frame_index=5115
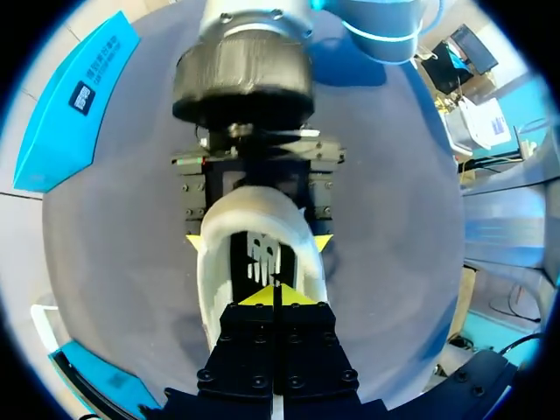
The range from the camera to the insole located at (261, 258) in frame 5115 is 16 centimeters.
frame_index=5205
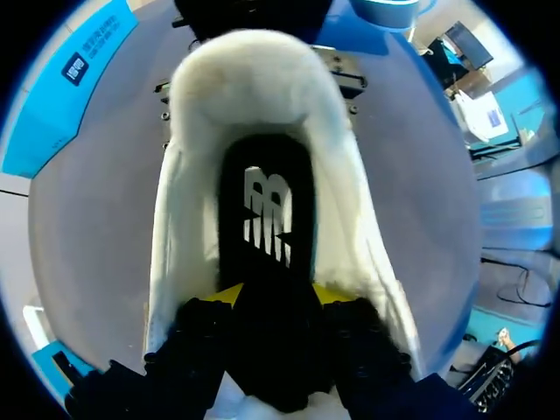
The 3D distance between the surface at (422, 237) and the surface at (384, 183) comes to 8 centimeters.
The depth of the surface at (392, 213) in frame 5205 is 15 centimeters.
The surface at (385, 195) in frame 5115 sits 20 centimeters from the camera.
